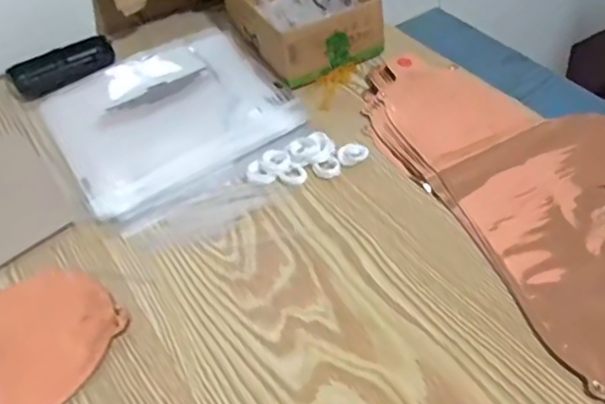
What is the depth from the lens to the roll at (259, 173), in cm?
54.8
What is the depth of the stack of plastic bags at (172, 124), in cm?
62.6
